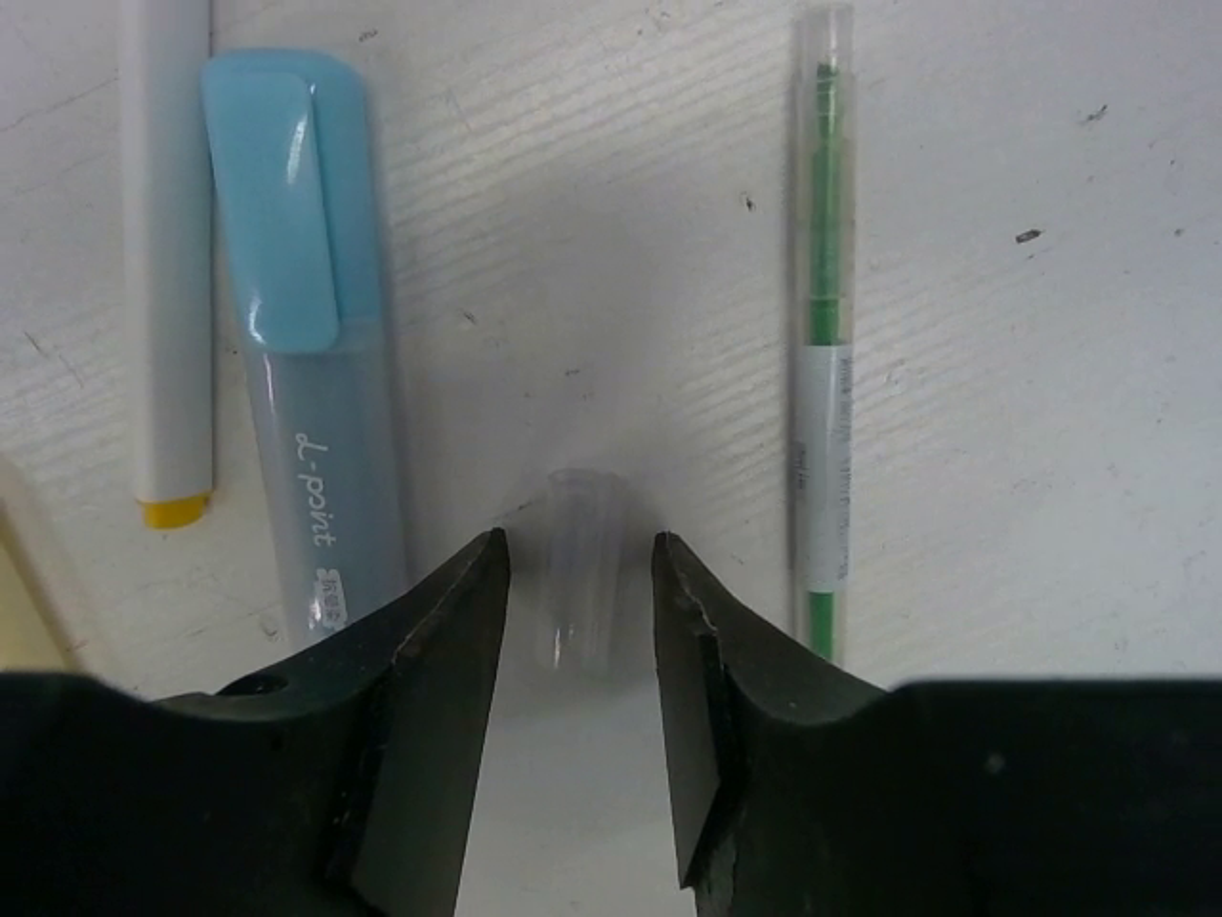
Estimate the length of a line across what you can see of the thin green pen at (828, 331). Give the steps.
True size ~ 1.0 cm
Edges: (797, 331), (851, 332)
Apparent size = sqrt((851 - 797)**2 + (332 - 331)**2) = 54 px
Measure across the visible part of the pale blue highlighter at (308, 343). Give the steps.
True size ~ 2.2 cm
Edges: (246, 352), (382, 333)
Apparent size = sqrt((382 - 246)**2 + (352 - 333)**2) = 137 px
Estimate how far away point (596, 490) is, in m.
0.15
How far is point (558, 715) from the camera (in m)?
0.16
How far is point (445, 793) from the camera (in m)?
0.09
